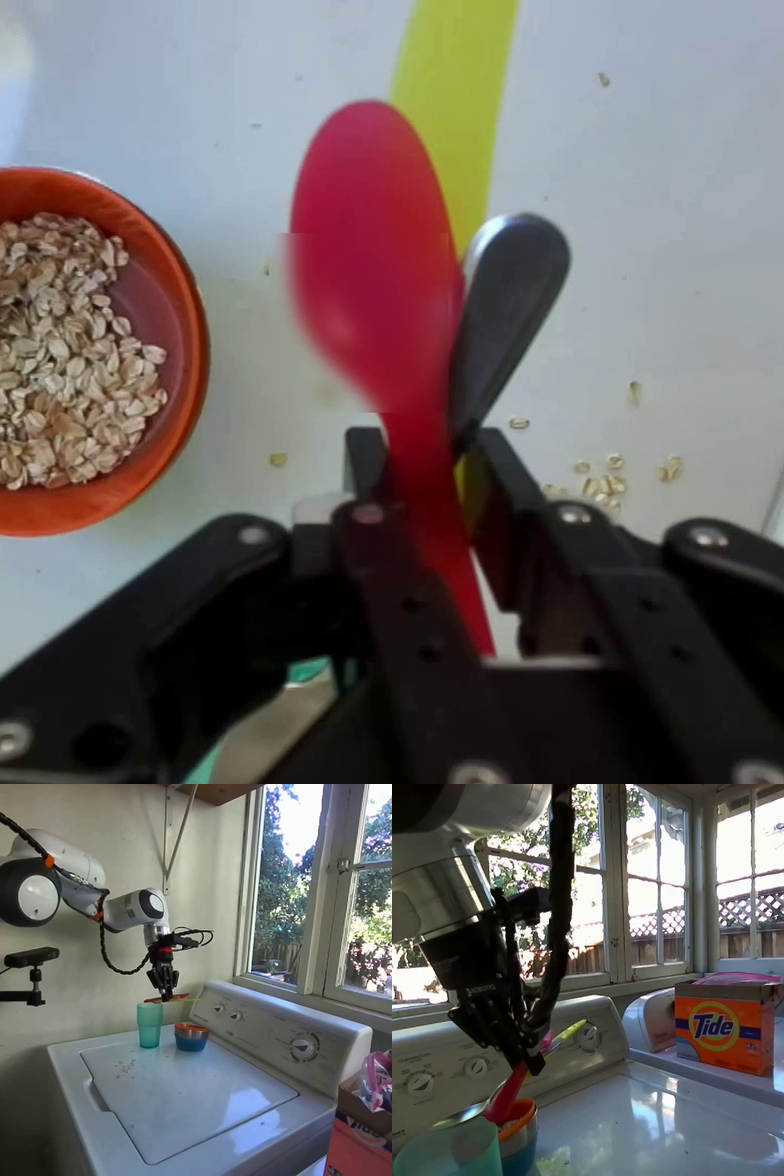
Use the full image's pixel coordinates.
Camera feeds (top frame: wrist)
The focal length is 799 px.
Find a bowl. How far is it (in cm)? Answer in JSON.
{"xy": [28, 349], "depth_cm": 29.5}
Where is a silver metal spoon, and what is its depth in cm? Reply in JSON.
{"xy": [514, 294], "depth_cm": 15.7}
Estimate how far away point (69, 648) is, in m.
0.10
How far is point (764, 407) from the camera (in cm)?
38.7
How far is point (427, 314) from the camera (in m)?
0.16
